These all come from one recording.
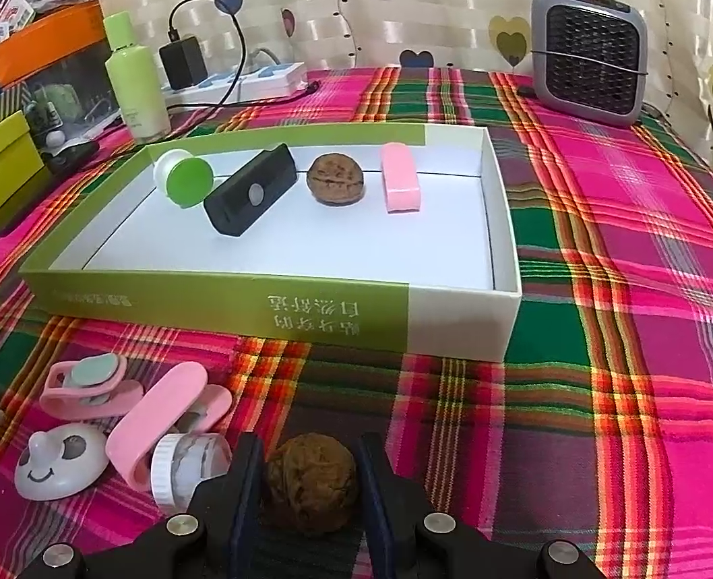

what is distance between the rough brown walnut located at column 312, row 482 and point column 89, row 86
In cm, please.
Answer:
69 centimetres.
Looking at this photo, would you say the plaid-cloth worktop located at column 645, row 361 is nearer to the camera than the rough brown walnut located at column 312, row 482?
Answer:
No.
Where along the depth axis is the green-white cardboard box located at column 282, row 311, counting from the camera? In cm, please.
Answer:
15 centimetres.
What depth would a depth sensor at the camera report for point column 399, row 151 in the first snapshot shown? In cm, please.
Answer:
23 centimetres.
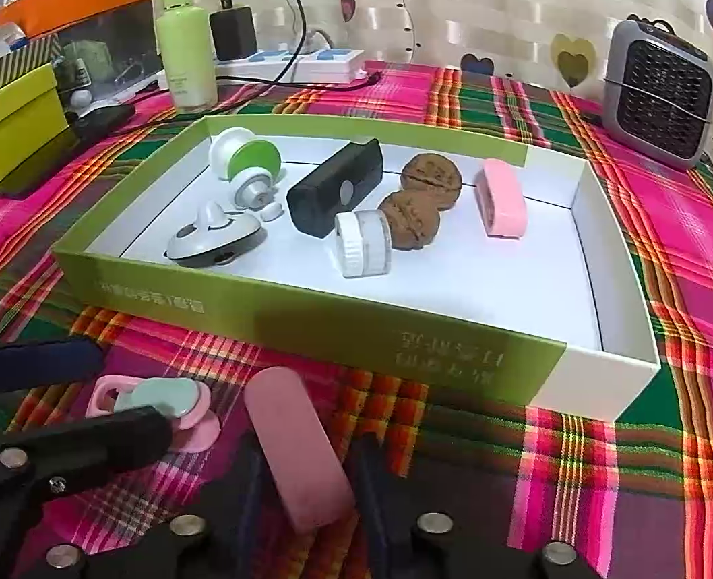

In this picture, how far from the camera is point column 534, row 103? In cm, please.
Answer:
39 centimetres.
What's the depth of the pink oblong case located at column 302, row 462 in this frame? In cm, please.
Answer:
10 centimetres.
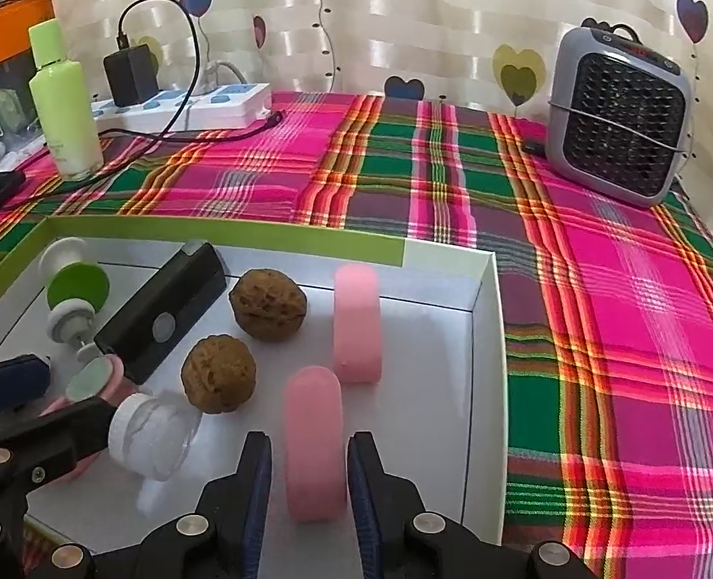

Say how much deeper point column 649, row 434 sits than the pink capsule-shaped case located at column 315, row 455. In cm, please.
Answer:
3 centimetres.
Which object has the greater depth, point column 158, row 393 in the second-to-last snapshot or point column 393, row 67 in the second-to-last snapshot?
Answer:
Point column 393, row 67 in the second-to-last snapshot.
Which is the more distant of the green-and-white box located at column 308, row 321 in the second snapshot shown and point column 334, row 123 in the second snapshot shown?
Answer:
Point column 334, row 123 in the second snapshot shown.
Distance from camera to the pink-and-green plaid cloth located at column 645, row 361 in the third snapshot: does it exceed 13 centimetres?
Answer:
Yes.
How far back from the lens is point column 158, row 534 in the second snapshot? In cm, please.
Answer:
6 centimetres.
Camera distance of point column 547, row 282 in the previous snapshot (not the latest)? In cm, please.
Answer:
18 centimetres.
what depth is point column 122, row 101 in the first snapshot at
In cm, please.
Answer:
35 centimetres.
